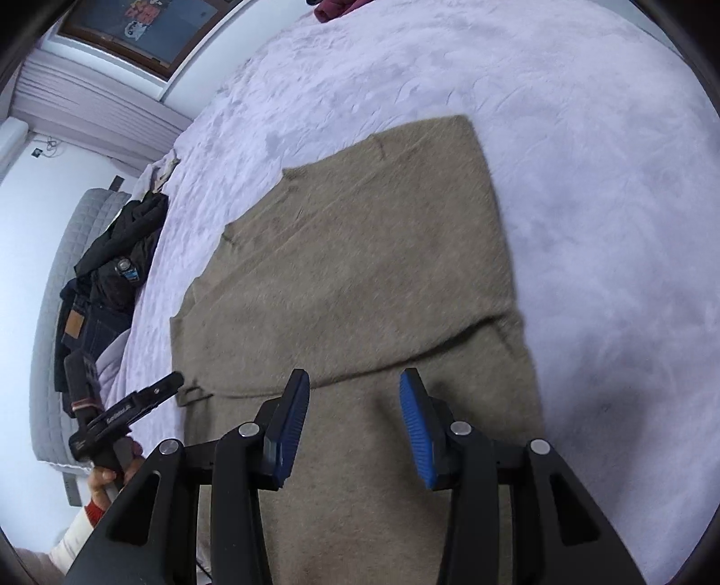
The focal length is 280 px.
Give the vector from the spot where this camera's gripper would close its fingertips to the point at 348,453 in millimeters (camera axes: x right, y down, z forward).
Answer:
(-4, 56, 29)

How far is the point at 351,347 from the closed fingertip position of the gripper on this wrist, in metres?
0.051

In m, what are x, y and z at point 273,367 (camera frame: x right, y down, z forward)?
(-0.065, 0.050, 0.218)

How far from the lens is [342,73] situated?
268 millimetres

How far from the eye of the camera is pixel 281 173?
271mm

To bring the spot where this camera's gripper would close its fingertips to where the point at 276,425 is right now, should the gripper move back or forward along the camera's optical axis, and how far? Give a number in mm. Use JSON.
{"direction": "back", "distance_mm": 47}

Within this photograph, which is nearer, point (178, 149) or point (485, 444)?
point (485, 444)

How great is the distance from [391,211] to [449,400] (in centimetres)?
13.2

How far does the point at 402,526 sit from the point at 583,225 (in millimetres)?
197

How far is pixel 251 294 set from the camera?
265mm

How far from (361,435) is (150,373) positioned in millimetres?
564

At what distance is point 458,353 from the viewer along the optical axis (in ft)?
0.450

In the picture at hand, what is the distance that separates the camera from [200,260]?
404 millimetres

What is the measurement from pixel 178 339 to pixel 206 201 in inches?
10.38

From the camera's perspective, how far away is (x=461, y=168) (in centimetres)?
15.9

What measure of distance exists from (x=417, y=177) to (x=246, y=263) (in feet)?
0.659

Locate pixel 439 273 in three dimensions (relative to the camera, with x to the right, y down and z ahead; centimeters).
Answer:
(5.0, -2.0, 15.5)

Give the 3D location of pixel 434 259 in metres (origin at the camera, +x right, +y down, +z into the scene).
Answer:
(0.049, -0.029, 0.161)

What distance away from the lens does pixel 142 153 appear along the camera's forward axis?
4.795 feet

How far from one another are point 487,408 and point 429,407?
0.173 ft

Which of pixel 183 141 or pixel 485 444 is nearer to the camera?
pixel 485 444

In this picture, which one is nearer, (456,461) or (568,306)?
(456,461)

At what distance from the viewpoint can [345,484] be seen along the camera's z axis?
0.152 meters

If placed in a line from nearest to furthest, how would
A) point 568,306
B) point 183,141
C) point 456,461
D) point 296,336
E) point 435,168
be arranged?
1. point 456,461
2. point 568,306
3. point 435,168
4. point 296,336
5. point 183,141

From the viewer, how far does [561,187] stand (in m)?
0.116

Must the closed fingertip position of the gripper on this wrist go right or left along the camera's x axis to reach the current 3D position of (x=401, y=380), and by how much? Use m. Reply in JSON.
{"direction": "right", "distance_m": 0.020}

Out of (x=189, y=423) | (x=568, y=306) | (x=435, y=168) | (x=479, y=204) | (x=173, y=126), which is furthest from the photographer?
(x=173, y=126)
